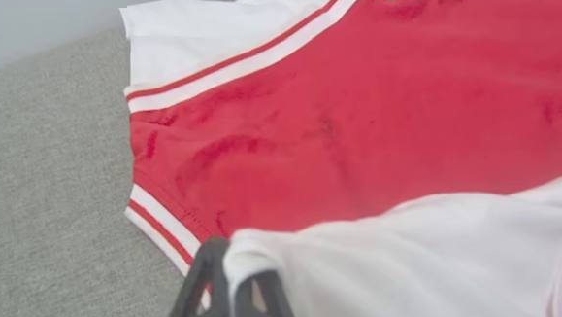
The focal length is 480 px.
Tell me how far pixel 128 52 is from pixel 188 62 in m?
0.074

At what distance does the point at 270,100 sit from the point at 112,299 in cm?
13.7

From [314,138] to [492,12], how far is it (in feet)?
0.517

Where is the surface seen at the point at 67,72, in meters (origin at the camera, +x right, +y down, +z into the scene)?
(-0.145, -0.059, 0.322)

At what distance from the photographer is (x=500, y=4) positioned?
325 mm

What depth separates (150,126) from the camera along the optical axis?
9.65 inches

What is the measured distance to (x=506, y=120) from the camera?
0.828 feet

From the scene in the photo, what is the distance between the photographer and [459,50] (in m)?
0.295

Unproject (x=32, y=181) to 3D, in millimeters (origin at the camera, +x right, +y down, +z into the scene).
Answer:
(-133, 12, 246)

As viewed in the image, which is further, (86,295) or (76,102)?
(76,102)

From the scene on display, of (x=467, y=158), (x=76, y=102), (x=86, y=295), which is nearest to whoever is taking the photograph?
(x=86, y=295)

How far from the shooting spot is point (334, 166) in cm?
23.7

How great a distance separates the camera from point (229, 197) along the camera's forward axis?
219 mm

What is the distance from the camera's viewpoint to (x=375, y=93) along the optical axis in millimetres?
272

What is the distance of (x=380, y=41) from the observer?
11.93 inches

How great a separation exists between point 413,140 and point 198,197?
11.2 cm

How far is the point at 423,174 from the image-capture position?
0.758 feet

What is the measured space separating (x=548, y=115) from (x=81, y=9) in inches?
18.44

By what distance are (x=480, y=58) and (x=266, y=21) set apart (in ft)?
0.422

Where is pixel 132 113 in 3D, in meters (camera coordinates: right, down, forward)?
(-0.081, -0.025, 0.261)

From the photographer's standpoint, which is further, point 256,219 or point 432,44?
point 432,44

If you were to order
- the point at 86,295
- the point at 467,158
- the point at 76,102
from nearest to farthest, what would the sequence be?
the point at 86,295 → the point at 467,158 → the point at 76,102

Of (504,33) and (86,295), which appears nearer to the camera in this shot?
(86,295)
